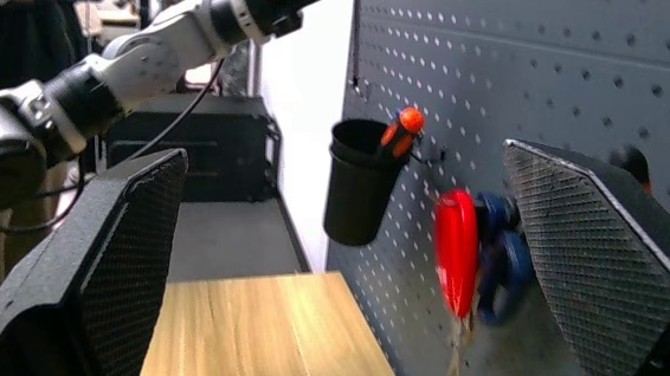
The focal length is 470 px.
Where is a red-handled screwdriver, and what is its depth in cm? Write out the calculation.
Pixel: (406, 127)
Edges: (388, 128), (412, 143)
Apparent size = √((412 − 388)² + (143 − 128)²) = 28 px
True size ≈ 2.5 cm
Depth = focal length × true size ÷ apparent size = 470 × 2.5 ÷ 28 = 42.0 cm
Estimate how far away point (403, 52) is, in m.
0.54
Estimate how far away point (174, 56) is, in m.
0.40
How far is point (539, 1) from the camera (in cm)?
32.6
